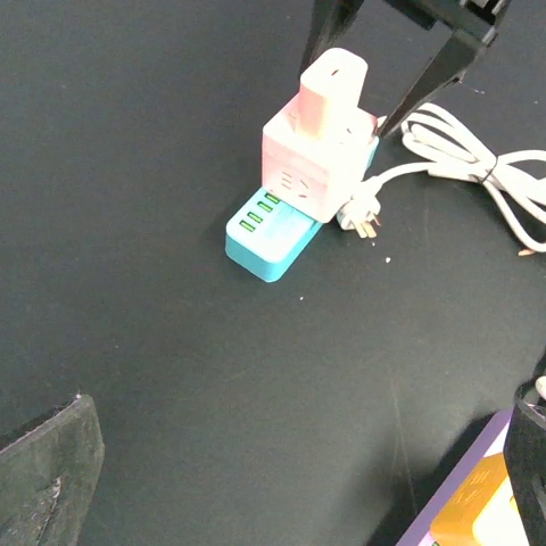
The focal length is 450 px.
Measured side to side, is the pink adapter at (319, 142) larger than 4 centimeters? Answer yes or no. Yes
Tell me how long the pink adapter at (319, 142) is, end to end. It comes to about 10.3 centimeters.
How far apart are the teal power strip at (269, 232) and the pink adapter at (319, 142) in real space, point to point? It comes to 7.3 centimeters.
